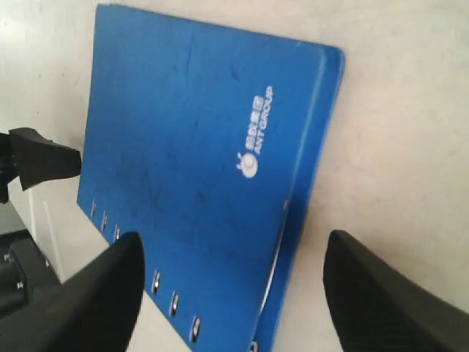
(1) Give the two-axis move, ignoring depth, that centers the gripper on the binder near (209, 115). Roughly is fine.
Solution: Left 1 cm, up 3 cm
(2) Teleop check — nudging the hand 3 cm forward, would it still be short of the binder near (209, 115)? Answer yes or no.
Solution: Yes
